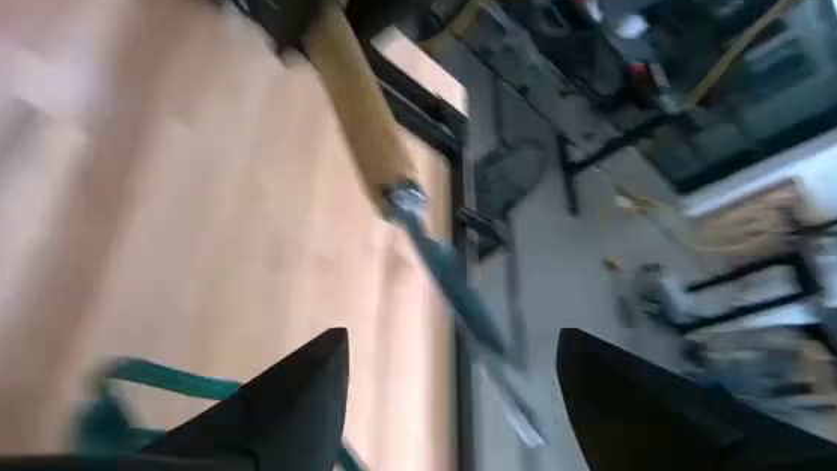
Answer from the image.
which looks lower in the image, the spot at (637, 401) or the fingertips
The spot at (637, 401)
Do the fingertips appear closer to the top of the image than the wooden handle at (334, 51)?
No
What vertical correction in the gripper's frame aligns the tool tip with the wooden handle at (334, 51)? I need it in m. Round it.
Up 0.06 m
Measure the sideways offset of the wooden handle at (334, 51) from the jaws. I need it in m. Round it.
Left 0.04 m
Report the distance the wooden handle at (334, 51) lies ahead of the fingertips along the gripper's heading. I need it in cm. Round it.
8 cm
